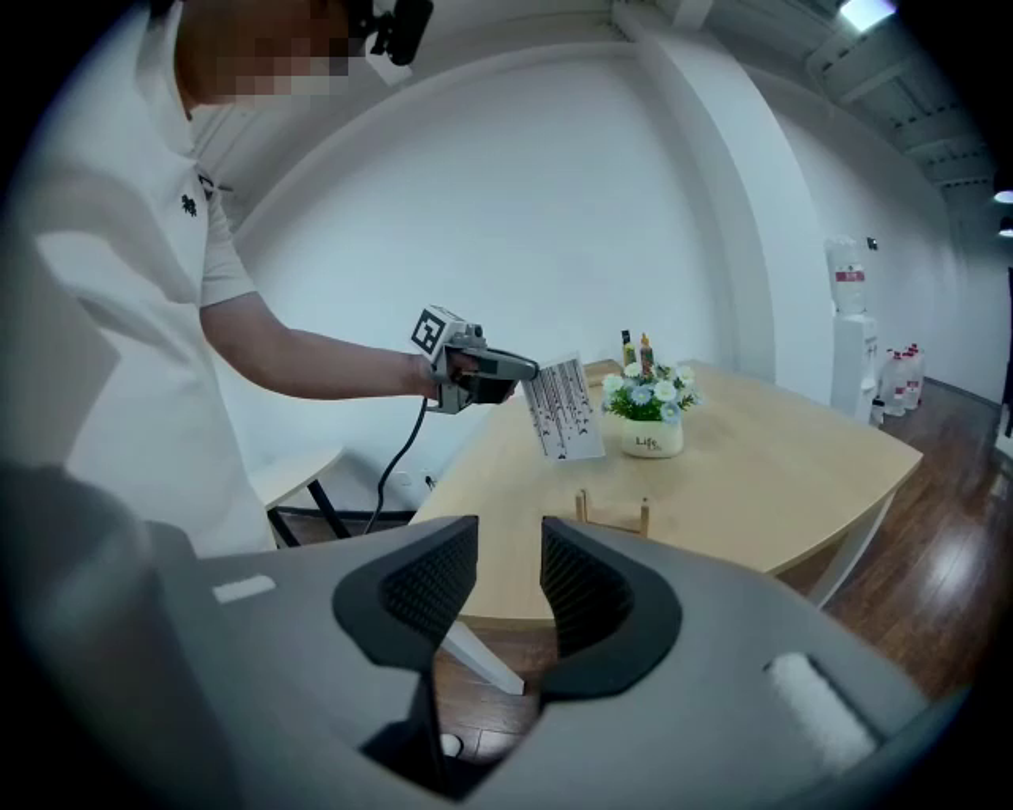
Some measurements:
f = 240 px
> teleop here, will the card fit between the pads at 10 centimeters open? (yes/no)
Yes
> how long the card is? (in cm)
12.8 centimeters
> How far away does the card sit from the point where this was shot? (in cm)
30.2 centimeters
